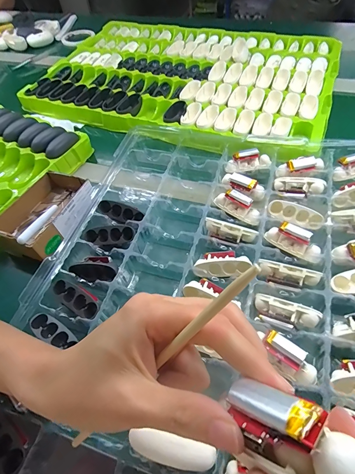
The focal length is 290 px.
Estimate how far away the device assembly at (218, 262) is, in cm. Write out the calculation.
Edge pixels: (194, 264), (252, 264)
Physical size ~ 6.6 cm
Apparent size = 252 - 194 = 58 px
Depth = focal length * physical size / apparent size = 290 * 6.6 / 58 = 33.0 cm
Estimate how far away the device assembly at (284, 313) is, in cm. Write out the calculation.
Edge pixels: (254, 300), (319, 323)
Physical size ~ 6.7 cm
Apparent size = sqrt((319 - 254)**2 + (323 - 300)**2) = 69 px
Depth = focal length * physical size / apparent size = 290 * 6.7 / 69 = 28.2 cm
